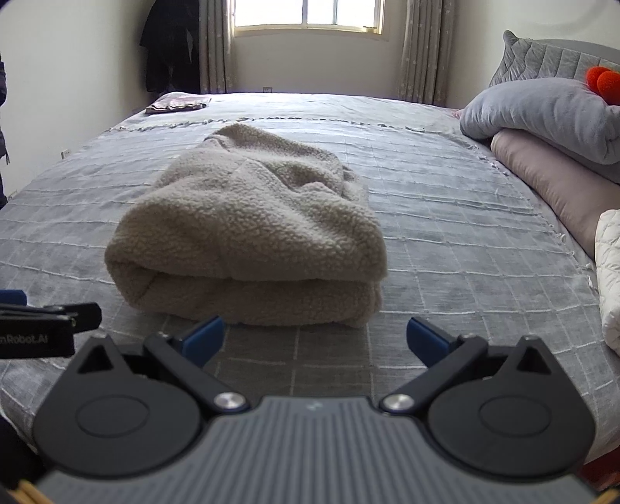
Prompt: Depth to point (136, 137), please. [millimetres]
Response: around 812 millimetres

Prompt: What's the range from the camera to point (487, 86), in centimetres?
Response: around 154.4 centimetres

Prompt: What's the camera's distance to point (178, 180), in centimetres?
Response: around 25.8 centimetres

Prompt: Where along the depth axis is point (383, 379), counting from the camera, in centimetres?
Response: around 23.5 centimetres

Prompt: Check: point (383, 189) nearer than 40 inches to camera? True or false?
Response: true

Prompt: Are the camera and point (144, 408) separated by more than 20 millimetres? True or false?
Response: true

